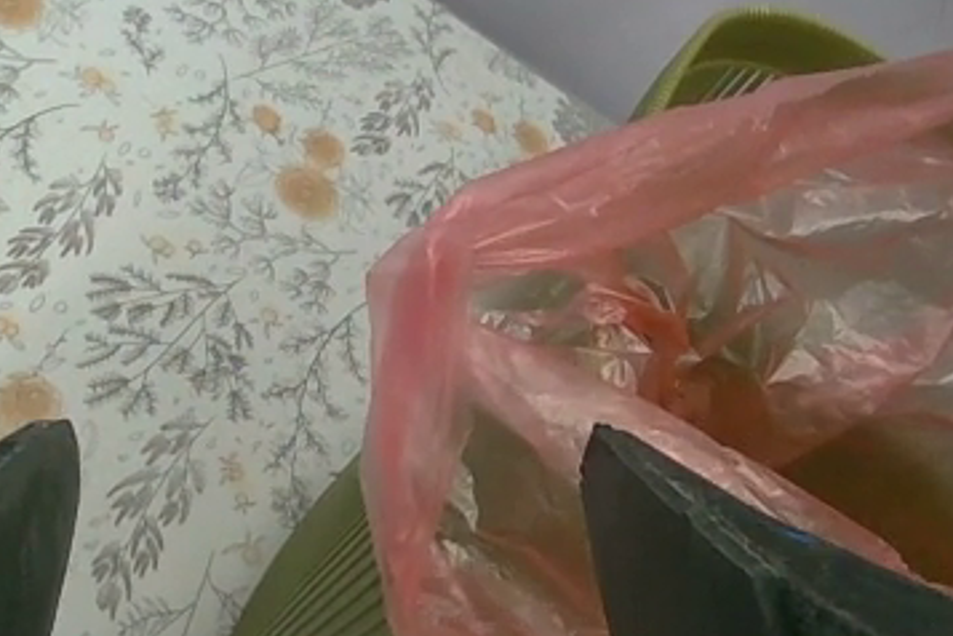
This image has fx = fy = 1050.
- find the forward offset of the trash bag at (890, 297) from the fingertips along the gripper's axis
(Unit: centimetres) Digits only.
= 10
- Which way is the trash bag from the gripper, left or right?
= right
